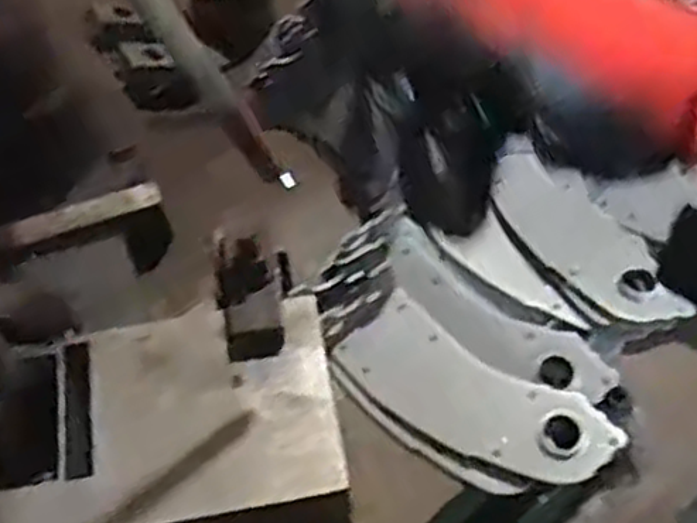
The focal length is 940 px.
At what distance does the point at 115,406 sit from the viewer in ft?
1.655

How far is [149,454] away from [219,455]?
0.036 m

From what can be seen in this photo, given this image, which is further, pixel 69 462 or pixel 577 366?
pixel 577 366

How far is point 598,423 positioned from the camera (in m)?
0.540

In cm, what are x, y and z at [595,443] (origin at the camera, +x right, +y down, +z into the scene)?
(14.0, 10.3, 53.4)

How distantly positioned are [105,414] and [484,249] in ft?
0.843

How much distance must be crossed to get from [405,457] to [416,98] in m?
0.295

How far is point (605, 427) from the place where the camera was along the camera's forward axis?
539 mm

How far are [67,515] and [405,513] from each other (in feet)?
0.617

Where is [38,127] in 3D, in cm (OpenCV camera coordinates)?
(-21.2, -9.1, 64.7)

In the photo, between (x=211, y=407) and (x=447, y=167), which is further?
(x=211, y=407)

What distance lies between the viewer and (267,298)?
0.516m

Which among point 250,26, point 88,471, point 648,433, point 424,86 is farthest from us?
point 250,26

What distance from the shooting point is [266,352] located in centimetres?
51.7

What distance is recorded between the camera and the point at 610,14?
10.92 inches

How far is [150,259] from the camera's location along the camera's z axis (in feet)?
2.048

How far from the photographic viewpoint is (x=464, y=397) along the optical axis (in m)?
0.565

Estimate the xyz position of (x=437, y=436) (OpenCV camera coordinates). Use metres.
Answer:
(0.053, 0.103, 0.557)

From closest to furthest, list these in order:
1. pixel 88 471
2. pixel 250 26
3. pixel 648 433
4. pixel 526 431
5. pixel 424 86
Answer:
pixel 424 86, pixel 88 471, pixel 526 431, pixel 648 433, pixel 250 26

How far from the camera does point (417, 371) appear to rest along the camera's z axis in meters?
0.581

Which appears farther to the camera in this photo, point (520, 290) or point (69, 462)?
point (520, 290)

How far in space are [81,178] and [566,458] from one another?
1.229ft
